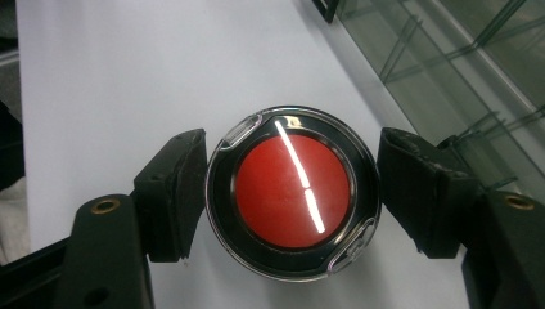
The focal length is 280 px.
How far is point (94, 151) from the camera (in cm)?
13.5
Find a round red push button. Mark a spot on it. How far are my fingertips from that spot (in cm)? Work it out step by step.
Where the fingertips would meet: at (294, 170), depth ≈ 11.2 cm
Round red push button: at (292, 186), depth ≈ 8.8 cm
Forward = object depth - fingertip depth = 8.8 - 11.2 = -2.4 cm
Right of the fingertips ≈ -0.2 cm
Down from the fingertips ≈ 0.3 cm
Total distance = sqrt(forward^2 + right^2 + down^2) = sqrt((-2.4)^2 + (-0.2)^2 + 0.3^2) = 2.4 cm
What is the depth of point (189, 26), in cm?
16.6
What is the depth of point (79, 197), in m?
0.127
